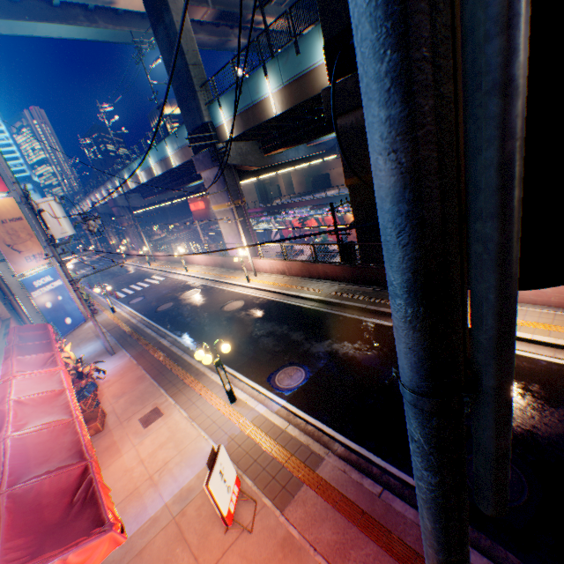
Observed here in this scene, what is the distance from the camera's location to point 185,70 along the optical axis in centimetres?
1952

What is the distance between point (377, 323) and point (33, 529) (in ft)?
34.9

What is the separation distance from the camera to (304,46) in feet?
44.8

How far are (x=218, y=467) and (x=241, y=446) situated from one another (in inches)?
93.1

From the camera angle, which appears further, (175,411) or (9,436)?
(175,411)

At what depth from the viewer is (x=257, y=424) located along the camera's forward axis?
8.00 m

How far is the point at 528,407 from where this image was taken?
666 cm

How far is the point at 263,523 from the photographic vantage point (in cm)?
568

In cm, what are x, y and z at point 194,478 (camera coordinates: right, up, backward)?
(-217, -486, -696)

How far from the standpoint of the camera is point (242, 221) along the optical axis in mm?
23359

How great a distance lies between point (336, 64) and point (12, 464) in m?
5.62

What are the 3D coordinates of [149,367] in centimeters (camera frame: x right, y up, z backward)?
(-586, -376, -1245)

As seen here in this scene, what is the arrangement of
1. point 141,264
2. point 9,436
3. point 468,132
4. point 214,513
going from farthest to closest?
point 141,264, point 214,513, point 9,436, point 468,132

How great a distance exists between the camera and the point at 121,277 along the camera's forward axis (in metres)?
33.8

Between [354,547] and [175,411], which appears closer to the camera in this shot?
[354,547]

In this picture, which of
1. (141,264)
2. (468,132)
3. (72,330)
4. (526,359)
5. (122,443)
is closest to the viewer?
(468,132)

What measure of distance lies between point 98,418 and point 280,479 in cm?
750

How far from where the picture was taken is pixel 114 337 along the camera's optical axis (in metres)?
16.5

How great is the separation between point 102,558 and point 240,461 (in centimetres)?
465

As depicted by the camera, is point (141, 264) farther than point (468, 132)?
Yes

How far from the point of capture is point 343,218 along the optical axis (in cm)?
4144

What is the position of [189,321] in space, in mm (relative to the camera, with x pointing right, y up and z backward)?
(-5435, -2292, -16484)

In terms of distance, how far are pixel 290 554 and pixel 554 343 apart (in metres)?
8.66
